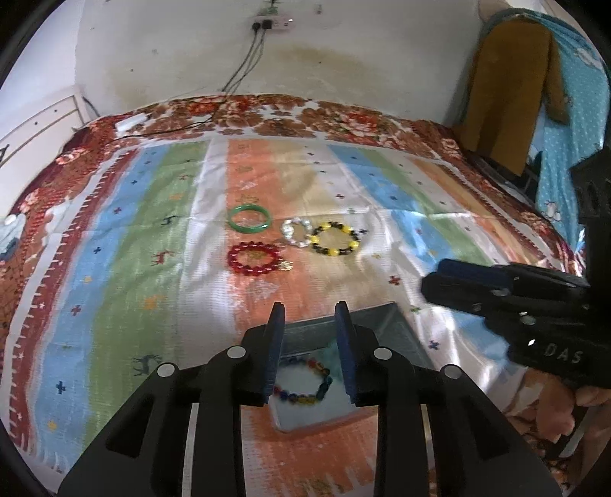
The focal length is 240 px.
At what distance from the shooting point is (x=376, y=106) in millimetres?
1029

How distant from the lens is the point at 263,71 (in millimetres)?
799

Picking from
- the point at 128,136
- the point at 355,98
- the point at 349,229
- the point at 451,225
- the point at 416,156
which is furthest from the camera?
the point at 355,98

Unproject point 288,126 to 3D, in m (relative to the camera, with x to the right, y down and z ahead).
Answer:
(-0.081, -0.474, 0.794)

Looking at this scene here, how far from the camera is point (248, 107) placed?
2.742ft

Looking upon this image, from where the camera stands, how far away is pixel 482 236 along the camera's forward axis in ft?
1.645

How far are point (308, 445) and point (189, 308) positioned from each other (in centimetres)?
19.9

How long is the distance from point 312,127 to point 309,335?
0.839 meters

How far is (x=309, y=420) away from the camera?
0.184 meters

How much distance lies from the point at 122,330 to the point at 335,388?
0.251m

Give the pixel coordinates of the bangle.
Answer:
[249,218]

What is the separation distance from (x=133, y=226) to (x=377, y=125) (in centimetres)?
102.1

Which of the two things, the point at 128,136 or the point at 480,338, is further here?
the point at 128,136

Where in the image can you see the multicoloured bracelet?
(303, 382)

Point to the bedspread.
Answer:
(126,275)

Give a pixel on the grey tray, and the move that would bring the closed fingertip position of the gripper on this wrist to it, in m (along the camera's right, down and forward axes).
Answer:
[382,317], offset (0.074, 0.032, 0.096)

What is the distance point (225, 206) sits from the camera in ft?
1.329

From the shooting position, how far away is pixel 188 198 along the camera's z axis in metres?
0.402

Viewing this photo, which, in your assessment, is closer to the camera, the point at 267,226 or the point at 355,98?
the point at 267,226

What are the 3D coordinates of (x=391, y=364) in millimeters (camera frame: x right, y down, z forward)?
(28, 38, 70)

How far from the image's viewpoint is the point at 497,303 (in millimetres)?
81
